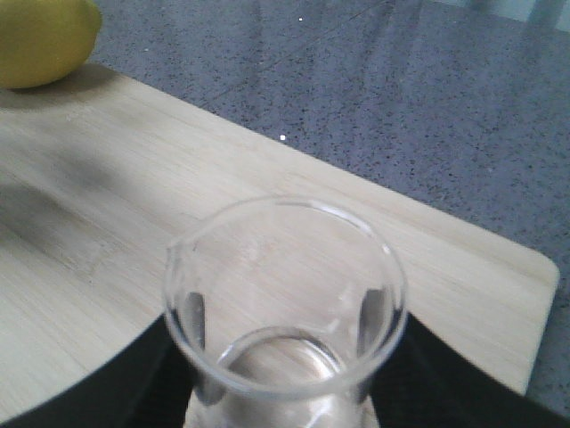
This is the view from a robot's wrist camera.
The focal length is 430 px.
depth at point (383, 120) (centimetres) ... 28.3
distance between point (540, 399) and point (480, 288) (centimetres) ... 4.0
range to point (175, 297) (centimetres) ... 8.9
farther from viewpoint point (480, 288) vs point (11, 18) ... point (11, 18)
point (540, 399) camera depth (centimetres) ... 15.0
straight-line distance point (11, 18) to point (175, 297) (centimetres) ... 21.1
farther one between point (60, 78) and point (281, 185) ... point (60, 78)
